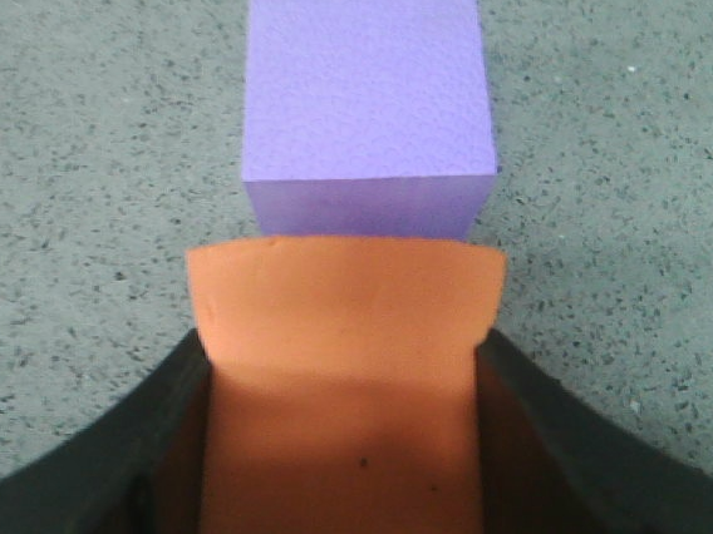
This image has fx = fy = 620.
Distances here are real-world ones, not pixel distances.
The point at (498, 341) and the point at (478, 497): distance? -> approx 2.5 centimetres
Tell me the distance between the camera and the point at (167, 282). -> 19.8 centimetres from the camera.
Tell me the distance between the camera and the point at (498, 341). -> Estimated at 10.7 centimetres.
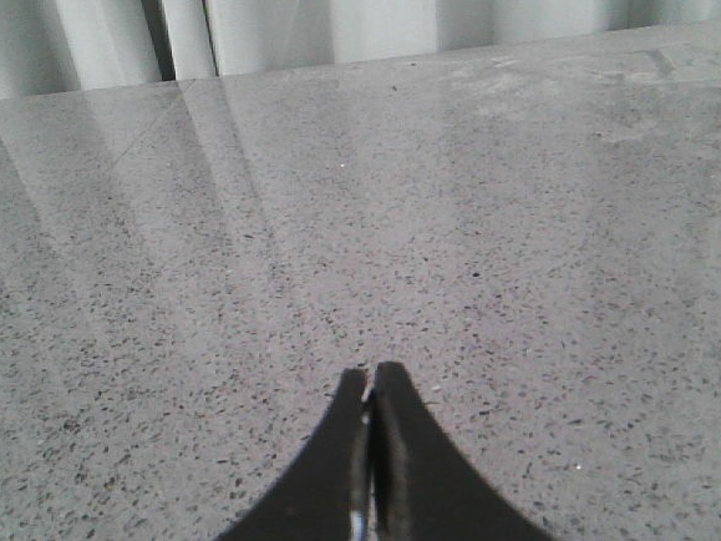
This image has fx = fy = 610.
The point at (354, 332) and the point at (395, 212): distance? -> approx 10.5 centimetres
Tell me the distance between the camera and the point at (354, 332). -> 25.5 centimetres from the camera.
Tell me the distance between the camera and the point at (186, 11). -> Estimated at 59.8 centimetres.
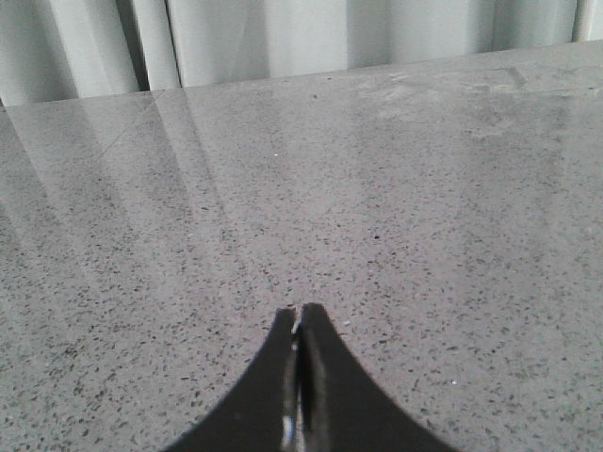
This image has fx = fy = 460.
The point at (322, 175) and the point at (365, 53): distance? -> approx 33.4 centimetres
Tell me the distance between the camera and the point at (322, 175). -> 36.3 centimetres from the camera.
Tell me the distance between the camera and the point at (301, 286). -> Estimated at 24.9 centimetres.
